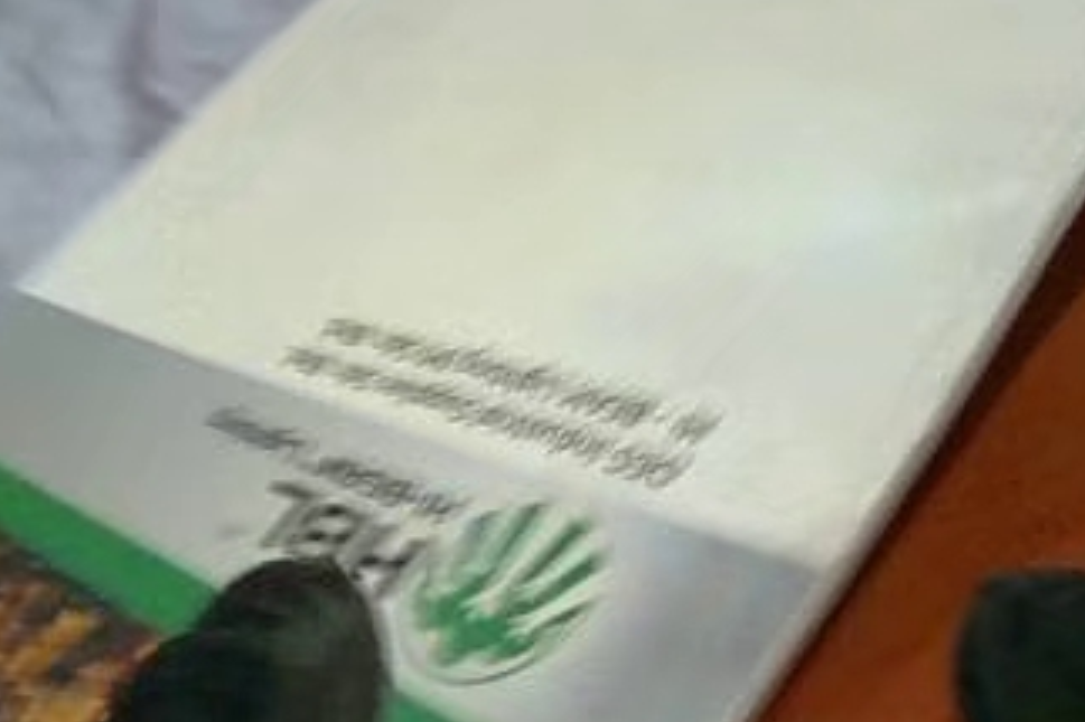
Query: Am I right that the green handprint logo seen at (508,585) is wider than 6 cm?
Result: No.
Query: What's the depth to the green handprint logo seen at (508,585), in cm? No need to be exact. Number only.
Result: 16
